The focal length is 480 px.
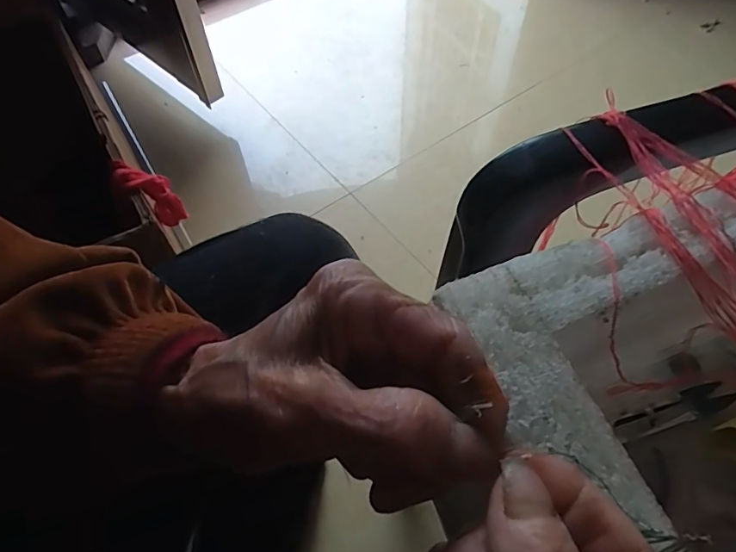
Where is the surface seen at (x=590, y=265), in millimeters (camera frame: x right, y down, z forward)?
(98, -5, 212)

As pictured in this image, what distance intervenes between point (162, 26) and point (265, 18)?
20.80 inches

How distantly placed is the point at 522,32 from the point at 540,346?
148.9 centimetres

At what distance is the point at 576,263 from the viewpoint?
0.211 metres

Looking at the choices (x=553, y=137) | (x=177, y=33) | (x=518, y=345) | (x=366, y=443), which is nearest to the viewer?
(x=366, y=443)

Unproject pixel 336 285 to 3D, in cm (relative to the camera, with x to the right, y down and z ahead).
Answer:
(-1.0, 0.3, 15.3)

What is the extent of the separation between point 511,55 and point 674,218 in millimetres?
1437

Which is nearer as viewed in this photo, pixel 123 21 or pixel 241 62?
pixel 123 21

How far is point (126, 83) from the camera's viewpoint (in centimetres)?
114.3

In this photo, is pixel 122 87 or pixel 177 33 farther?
pixel 122 87

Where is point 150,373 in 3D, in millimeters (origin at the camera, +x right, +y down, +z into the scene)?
(-74, 33, 164)

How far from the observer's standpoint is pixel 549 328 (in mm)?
193

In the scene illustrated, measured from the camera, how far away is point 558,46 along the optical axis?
4.520 feet

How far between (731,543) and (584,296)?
0.191 metres

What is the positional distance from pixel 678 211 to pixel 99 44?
1270 mm

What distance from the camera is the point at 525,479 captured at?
0.441 ft

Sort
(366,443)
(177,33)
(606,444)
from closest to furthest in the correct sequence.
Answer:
1. (366,443)
2. (606,444)
3. (177,33)

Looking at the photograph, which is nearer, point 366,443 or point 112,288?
point 366,443

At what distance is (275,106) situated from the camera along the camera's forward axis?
42.88 inches

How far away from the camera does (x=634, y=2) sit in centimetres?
125.9

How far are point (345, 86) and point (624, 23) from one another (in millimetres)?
773

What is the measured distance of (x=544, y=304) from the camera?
19.9 cm

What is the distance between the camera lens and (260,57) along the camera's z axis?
4.730 feet
